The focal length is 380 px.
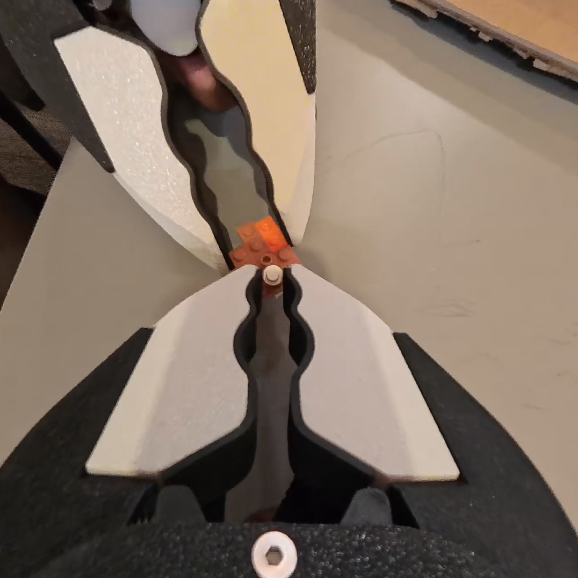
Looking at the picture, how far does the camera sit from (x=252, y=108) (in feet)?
0.42

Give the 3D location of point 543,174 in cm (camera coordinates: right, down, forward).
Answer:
(12.6, -5.7, 19.4)

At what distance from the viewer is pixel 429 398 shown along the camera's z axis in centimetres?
7.9

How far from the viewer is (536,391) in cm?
16.3

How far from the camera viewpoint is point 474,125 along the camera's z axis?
0.20 m

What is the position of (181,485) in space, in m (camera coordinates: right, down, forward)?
(-0.019, 0.034, 0.064)

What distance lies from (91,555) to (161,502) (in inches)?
0.44

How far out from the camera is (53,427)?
0.07m

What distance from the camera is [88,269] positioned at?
18.3cm

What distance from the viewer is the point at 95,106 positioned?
0.397 ft

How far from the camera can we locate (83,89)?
119mm

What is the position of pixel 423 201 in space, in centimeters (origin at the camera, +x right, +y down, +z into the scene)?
(6.6, -4.3, 19.1)

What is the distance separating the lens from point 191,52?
6.13 inches

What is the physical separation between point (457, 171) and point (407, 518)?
0.18 metres
